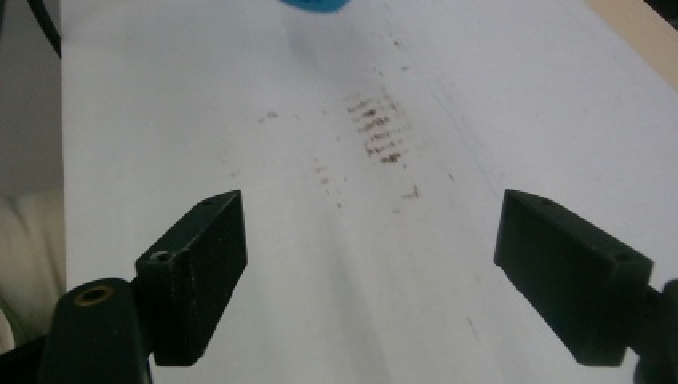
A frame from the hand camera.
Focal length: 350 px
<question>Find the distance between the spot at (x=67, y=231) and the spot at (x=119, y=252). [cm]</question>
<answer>They're about 4.2 cm apart.</answer>
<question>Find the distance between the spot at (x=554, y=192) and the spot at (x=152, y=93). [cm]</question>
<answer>They're about 33.1 cm apart.</answer>
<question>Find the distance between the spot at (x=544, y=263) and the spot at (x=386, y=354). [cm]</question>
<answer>They're about 15.1 cm apart.</answer>
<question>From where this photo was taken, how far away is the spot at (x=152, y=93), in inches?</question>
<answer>It's about 11.5 in away.</answer>
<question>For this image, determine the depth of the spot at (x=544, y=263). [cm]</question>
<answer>8.2 cm from the camera.</answer>
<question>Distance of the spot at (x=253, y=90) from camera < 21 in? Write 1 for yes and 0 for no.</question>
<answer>1</answer>
